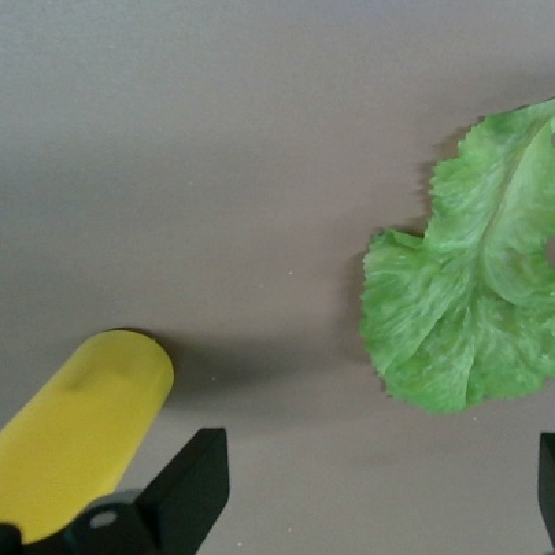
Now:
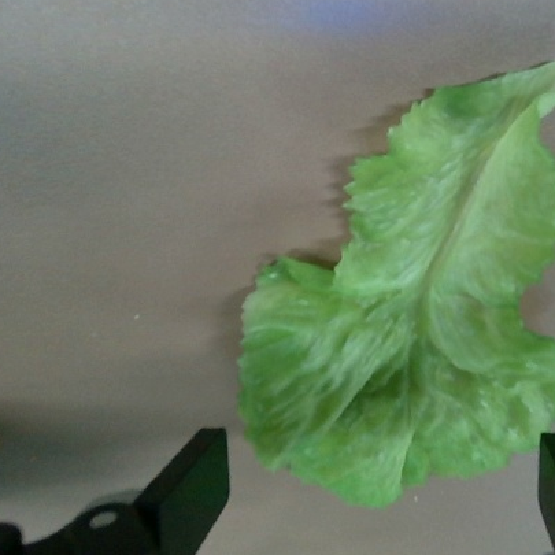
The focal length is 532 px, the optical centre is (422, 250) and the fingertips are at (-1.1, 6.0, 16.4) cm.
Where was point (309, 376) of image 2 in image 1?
[407, 305]
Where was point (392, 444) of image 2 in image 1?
[460, 361]
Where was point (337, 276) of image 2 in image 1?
[426, 237]
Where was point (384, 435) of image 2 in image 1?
[454, 356]
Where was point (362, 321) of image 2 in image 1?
[439, 271]
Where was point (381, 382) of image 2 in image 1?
[453, 315]
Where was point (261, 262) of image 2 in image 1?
[372, 234]
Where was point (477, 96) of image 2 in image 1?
[512, 120]
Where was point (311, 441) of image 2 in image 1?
[405, 359]
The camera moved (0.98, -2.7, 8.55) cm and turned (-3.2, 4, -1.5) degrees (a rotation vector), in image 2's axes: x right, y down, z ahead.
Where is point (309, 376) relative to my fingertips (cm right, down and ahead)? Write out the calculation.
In image 1: (407, 305)
Lens distortion: small
With the camera's turn undone = (407, 305) rotated by (3.2, -4, 1.5) degrees = (369, 274)
Disparity in y = 274 - 376 = -102 px
Pixels from centre = 274 - 250 = 24 px
Depth = (focal length × move down - pixels from centre × move ahead) / disparity = (532 × (-2.7) - 24 × 8.55) / (-102) = (-1436.4 - 205.2) / (-102) = -1641.6 / (-102) = 16.1 cm
Right of the camera = (x - centre x) × depth / focal length = (309 - 422) × 16.1 / 532 = -3.4 cm
Down from the camera = (y - centre y) × depth / focal length = (376 - 250) × 16.1 / 532 = 3.8 cm
Offset = (right, down, depth) - fingertips = (-3.4, 3.8, 16.1) - (-1.1, 6.0, 16.4) = (-2.3, -2.2, -0.3) cm
Would the fingertips close on that exact spot? no
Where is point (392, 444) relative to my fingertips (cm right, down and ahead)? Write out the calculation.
In image 1: (460, 361)
Lens distortion: small
With the camera's turn undone = (460, 361) rotated by (3.2, -4, 1.5) degrees = (420, 331)
Disparity in y = 331 - 444 = -113 px
Pixels from centre = 331 - 250 = 81 px
Depth = (focal length × move down - pixels from centre × move ahead) / disparity = (532 × (-2.7) - 81 × 8.55) / (-113) = (-1436.4 - 692.55) / (-113) = -2128.95 / (-113) = 18.8 cm
Right of the camera = (x - centre x) × depth / focal length = (392 - 422) × 18.8 / 532 = -1.1 cm
Down from the camera = (y - centre y) × depth / focal length = (444 - 250) × 18.8 / 532 = 6.9 cm
Offset = (right, down, depth) - fingertips = (-1.1, 6.9, 18.8) - (-1.1, 6.0, 16.4) = (0.0, 0.9, 2.4) cm
Would the fingertips close on that exact spot? no
